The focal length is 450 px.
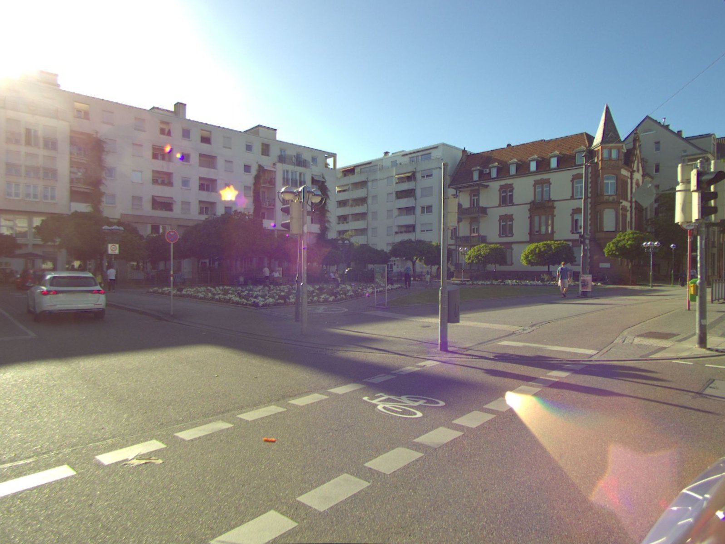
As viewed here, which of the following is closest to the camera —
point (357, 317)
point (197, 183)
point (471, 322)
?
point (471, 322)

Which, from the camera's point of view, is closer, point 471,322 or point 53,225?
point 471,322

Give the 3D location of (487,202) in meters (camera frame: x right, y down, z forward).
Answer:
(17.52, -9.39, 64.39)

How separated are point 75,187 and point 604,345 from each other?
162 ft

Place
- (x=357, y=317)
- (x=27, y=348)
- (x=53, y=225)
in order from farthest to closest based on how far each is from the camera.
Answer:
(x=53, y=225)
(x=357, y=317)
(x=27, y=348)

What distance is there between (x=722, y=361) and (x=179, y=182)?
5308cm

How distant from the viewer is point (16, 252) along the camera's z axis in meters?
42.2

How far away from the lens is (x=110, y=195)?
4671 cm

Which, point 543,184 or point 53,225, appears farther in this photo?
point 543,184

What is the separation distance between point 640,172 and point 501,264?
65.3 ft

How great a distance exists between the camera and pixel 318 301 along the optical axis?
18261 mm

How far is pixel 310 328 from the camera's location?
455 inches

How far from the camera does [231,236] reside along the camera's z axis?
105 feet

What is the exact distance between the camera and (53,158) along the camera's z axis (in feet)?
138

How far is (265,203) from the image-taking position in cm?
6170

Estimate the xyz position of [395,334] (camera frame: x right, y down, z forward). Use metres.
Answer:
(0.74, 1.38, 10.46)

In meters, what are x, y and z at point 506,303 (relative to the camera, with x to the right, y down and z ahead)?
(6.03, 1.28, 19.34)

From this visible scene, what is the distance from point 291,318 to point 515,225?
53422 mm

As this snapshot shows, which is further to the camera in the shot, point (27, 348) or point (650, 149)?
point (650, 149)

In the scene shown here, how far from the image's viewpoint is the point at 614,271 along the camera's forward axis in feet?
179

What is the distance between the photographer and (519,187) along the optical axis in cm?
6113

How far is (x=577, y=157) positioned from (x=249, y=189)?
135ft

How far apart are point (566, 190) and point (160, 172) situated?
49.3 m
